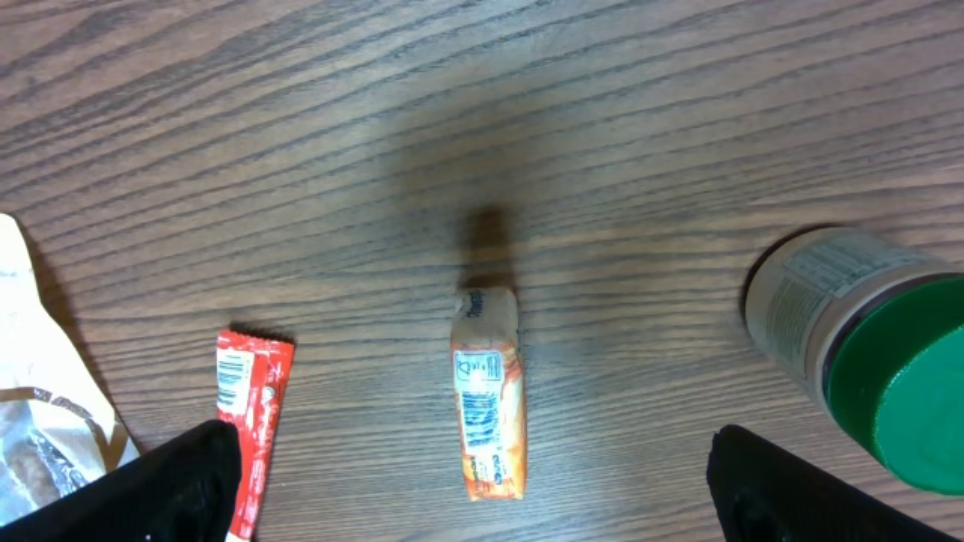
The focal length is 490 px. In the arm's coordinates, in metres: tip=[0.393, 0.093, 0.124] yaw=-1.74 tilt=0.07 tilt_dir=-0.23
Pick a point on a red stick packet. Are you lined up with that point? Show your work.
Red stick packet: pixel (252, 359)
Where the gripper would land: (478, 245)
Error right in the image ≈ -0.105 m
Error up in the image ≈ -0.054 m
Image right, in the arm's axes = (cos(yaw), sin(yaw)) = (cos(-1.74), sin(-1.74)) = (-0.168, -0.986)
Image up, in the arm's axes = (-sin(yaw), cos(yaw)) = (0.986, -0.168)
Move = error right × image right + error up × image up = -0.105 × (-0.168, -0.986) + (-0.054) × (0.986, -0.168) = (-0.036, 0.113) m
Goal = tip + move = (0.393, 0.093) + (-0.036, 0.113) = (0.357, 0.206) m
Length of the move = √((-0.036)² + 0.113²) = 0.119 m
Lined up (within 0.02 m)? 0.119 ≥ 0.02, so no
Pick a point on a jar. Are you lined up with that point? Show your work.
Jar: pixel (854, 300)
Where the gripper would land: (478, 245)
Error right in the image ≈ 0.125 m
Error up in the image ≈ 0.000 m
Image right, in the arm's axes = (cos(yaw), sin(yaw)) = (cos(-1.74), sin(-1.74)) = (-0.168, -0.986)
Image up, in the arm's axes = (-sin(yaw), cos(yaw)) = (0.986, -0.168)
Move = error right × image right + error up × image up = 0.125 × (-0.168, -0.986) + 0.000 × (0.986, -0.168) = (-0.021, -0.123) m
Goal = tip + move = (0.393, 0.093) + (-0.021, -0.123) = (0.372, -0.030) m
Length of the move = √((-0.021)² + (-0.123)²) = 0.125 m
Lined up (within 0.02 m)? 0.125 ≥ 0.02, so no
